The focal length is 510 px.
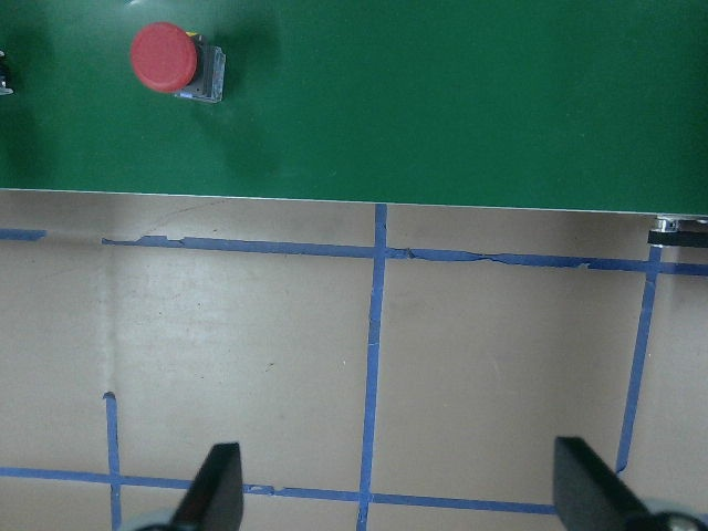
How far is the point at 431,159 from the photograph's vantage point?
0.36 meters

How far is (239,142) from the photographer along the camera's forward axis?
0.37m

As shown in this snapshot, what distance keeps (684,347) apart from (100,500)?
22.52 inches

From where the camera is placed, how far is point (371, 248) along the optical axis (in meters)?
0.45

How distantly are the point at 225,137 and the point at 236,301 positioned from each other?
6.23 inches

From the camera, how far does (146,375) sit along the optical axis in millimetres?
483

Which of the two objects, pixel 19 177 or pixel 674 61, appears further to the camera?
pixel 19 177

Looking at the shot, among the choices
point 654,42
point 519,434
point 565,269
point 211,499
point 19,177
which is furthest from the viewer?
point 519,434

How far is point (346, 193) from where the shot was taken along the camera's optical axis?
0.37 meters

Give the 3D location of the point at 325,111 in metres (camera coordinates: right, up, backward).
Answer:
(-0.022, 0.109, -0.363)

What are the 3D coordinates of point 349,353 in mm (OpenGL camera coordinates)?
(-7, -80, -470)

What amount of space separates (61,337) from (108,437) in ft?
0.35

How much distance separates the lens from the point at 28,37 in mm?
363

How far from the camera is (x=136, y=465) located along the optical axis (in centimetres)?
50.0

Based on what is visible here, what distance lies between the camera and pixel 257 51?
358 mm

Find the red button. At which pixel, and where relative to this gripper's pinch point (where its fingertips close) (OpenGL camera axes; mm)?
[167, 58], offset (-124, 181, -146)

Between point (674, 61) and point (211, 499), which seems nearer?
point (211, 499)

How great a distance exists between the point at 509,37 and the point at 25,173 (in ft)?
1.18
